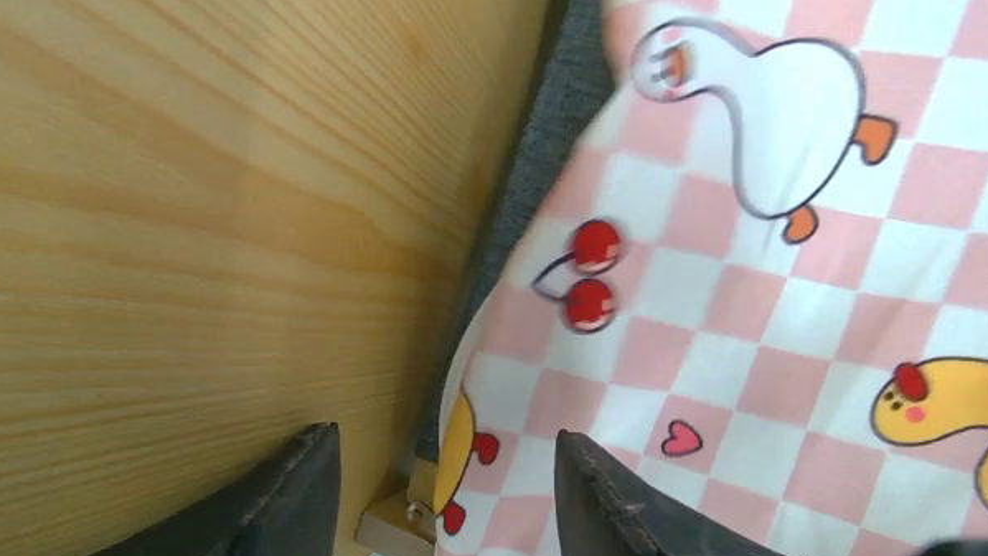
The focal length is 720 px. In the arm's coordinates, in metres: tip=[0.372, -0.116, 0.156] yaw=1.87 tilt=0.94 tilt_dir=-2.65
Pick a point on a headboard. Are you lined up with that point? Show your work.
Headboard: at (88, 221)
Where the gripper would land if lowered straight down: (460, 440)
Gap right in the image ~ -0.013 m
Gap up in the image ~ 0.028 m
Image right, in the arm's axes = (cos(yaw), sin(yaw)) = (cos(1.87), sin(1.87)) = (-0.295, 0.956)
Image up, in the arm's axes = (-sin(yaw), cos(yaw)) = (-0.956, -0.295)
Move = gap right * image right + gap up * image up = -0.013 * (-0.295, 0.956) + 0.028 * (-0.956, -0.295) = (-0.023, -0.021) m
Target = tip + move = (0.372, -0.116) + (-0.023, -0.021) = (0.349, -0.137) m
Length of the move = sqrt((-0.023)**2 + (-0.021)**2) = 0.031 m
Lined up (within 0.02 m)? 0.031 >= 0.02, so no
